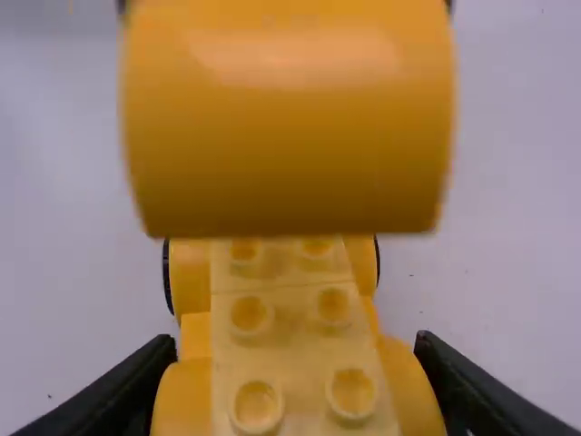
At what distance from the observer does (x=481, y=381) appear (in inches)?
2.58

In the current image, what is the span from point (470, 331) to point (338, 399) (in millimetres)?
74

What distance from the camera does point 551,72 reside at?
0.255 metres

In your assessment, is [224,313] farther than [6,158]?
No

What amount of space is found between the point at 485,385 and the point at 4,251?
15.4 centimetres

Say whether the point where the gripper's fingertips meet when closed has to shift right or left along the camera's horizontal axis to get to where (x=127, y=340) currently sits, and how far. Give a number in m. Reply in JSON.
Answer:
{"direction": "left", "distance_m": 0.051}

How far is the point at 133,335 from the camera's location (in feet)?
0.359

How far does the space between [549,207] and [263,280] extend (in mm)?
148

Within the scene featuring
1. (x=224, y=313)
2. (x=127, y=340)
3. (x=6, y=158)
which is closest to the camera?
(x=224, y=313)

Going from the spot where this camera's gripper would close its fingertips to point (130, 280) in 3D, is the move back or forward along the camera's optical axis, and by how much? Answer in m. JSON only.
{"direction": "forward", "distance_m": 0.027}

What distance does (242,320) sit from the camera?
0.071m

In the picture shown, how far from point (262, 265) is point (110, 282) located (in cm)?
7.1

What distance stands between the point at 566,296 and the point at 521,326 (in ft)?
0.083

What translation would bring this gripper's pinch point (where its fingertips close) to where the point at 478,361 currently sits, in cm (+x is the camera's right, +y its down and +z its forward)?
(5.7, 0.8, 1.4)

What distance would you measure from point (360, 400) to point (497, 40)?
331mm

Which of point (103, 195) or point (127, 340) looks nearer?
point (127, 340)

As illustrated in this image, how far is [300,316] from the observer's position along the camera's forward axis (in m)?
0.072

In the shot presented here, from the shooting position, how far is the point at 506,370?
108mm

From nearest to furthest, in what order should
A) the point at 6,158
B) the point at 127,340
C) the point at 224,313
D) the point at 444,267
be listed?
1. the point at 224,313
2. the point at 127,340
3. the point at 444,267
4. the point at 6,158

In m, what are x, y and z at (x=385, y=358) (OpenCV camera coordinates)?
(0.020, 0.029, 0.075)

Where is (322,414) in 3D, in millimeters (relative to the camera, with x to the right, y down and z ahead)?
(5, 32, 60)

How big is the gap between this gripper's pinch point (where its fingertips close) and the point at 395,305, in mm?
44

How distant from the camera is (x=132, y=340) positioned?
108 millimetres

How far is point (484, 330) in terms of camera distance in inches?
4.59

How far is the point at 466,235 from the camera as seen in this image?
0.144 meters

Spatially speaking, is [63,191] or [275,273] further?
[63,191]

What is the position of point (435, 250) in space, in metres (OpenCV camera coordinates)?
(0.056, 0.011, 0.138)
